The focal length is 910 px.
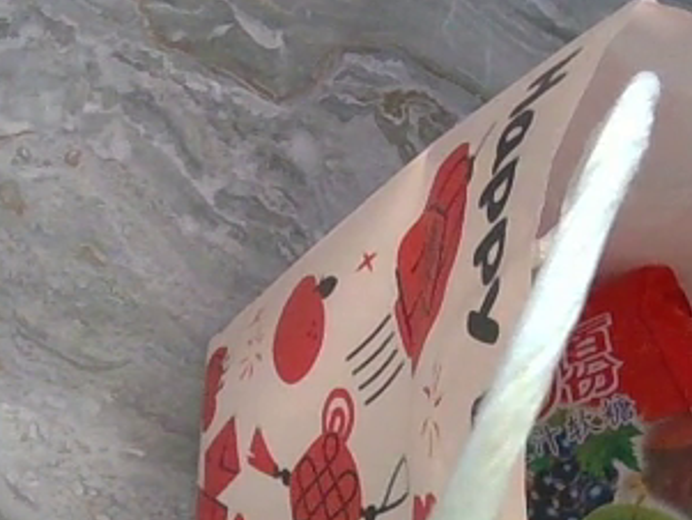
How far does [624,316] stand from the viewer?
0.900 ft

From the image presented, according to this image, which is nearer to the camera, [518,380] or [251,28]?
[518,380]

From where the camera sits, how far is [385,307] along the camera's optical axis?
21.7cm

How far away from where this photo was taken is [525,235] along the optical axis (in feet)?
0.491

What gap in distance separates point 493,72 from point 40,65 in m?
0.243

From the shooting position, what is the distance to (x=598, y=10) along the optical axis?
0.561m

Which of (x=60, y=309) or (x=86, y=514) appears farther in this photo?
(x=60, y=309)

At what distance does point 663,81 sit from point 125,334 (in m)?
0.255

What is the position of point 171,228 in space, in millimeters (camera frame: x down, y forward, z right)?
(-14, 409, -79)

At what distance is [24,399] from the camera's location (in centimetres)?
35.9

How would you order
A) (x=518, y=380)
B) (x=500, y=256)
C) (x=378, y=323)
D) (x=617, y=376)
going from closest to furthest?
(x=518, y=380) → (x=500, y=256) → (x=378, y=323) → (x=617, y=376)

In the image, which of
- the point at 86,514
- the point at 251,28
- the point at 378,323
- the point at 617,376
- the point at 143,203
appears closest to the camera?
the point at 378,323

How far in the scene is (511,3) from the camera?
53.6cm

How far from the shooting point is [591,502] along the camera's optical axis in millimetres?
246

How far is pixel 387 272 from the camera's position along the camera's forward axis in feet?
0.720

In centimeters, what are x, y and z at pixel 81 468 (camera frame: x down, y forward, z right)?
(8.3, 35.7, -10.6)

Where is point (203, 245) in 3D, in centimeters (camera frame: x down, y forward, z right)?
(-0.7, 41.1, -6.5)

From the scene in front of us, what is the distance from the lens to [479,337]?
154 millimetres

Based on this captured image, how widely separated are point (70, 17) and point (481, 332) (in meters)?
0.342

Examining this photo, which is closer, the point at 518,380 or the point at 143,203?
the point at 518,380

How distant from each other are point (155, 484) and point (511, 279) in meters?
0.256

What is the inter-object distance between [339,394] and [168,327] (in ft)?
0.587

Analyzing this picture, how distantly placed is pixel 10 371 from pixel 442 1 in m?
0.312
